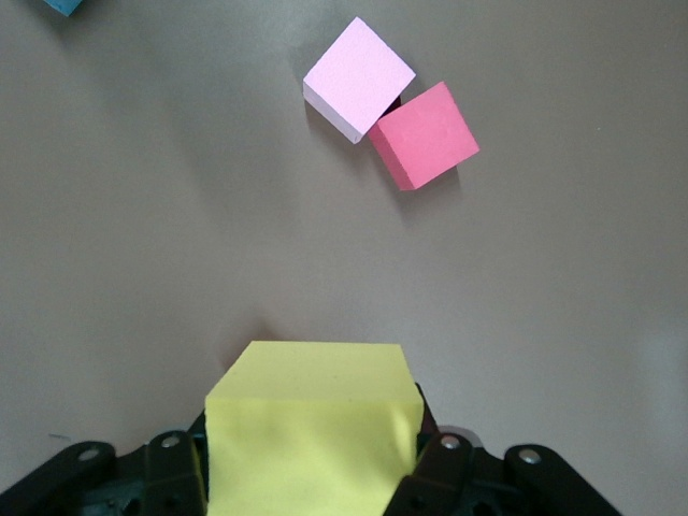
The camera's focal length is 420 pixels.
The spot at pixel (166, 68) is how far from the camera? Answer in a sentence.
It's about 34.9 centimeters away.
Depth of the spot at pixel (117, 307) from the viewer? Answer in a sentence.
The camera is 37.9 centimeters from the spot at pixel (117, 307).
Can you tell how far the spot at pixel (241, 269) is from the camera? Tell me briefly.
Around 38.1 centimeters.
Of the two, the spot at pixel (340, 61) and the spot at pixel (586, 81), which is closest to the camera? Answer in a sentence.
The spot at pixel (340, 61) is closer.
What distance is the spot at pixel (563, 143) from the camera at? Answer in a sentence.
The spot at pixel (563, 143) sits about 38.4 centimeters away.
